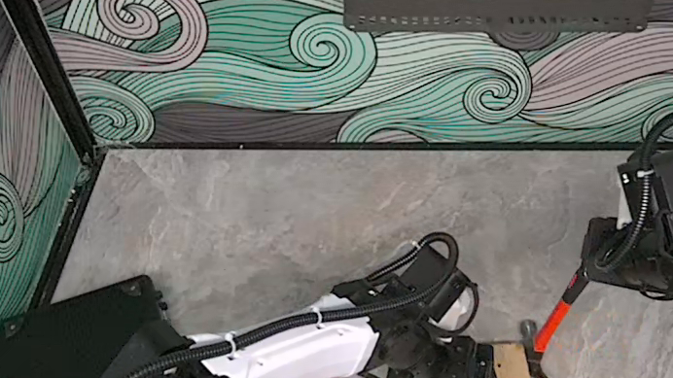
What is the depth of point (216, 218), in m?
1.142
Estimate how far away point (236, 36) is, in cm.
111.8
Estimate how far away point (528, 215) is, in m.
1.144
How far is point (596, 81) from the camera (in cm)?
118.2
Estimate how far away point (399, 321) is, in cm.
65.0
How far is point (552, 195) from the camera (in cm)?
117.4
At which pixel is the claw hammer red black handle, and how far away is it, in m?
(537, 341), 0.941 m
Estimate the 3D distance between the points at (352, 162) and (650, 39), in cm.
52.2
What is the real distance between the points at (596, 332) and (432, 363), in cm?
34.4
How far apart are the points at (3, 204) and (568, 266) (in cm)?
84.1
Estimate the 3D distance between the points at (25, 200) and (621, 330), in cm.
91.2
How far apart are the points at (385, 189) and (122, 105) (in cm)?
47.8
